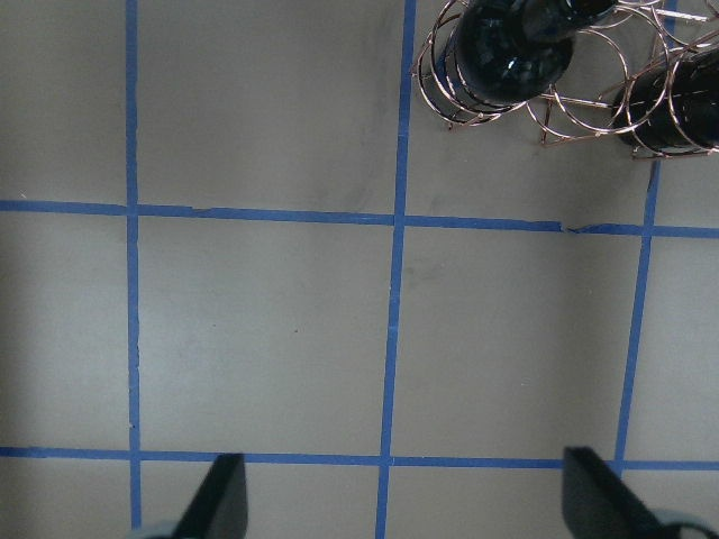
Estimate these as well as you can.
**Question:** What planar move lines the claw up with the wine located at (510, 47), no forward motion?
(A) 72 millimetres to the left, 171 millimetres down
(B) 72 millimetres to the right, 171 millimetres up
(C) 72 millimetres to the right, 171 millimetres down
(D) 72 millimetres to the left, 171 millimetres up
**Answer:** (B)

**Question:** Forward gap along the approach axis between gripper tips and the wine located at (510, 47)?
(A) 70 millimetres
(B) 149 millimetres
**Answer:** (B)

